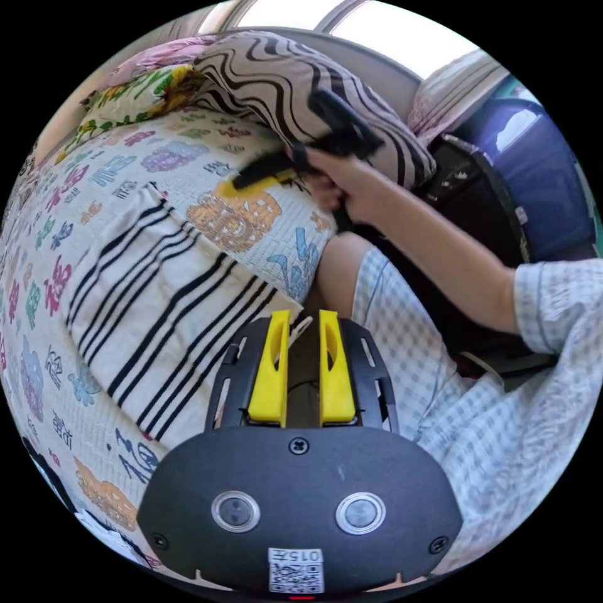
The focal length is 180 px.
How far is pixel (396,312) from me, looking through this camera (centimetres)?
27.2 centimeters

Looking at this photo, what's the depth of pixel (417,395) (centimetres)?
21.0 centimeters

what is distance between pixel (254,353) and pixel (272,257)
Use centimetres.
28.6 centimeters

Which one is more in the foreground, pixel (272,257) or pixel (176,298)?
Pixel (176,298)

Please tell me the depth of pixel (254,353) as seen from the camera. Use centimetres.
8.6 centimeters

